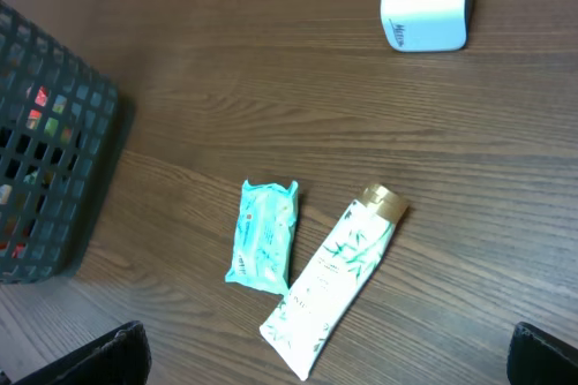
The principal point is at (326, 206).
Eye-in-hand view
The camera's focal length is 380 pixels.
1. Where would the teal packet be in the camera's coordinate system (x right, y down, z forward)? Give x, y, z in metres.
(-0.068, 0.016, 0.432)
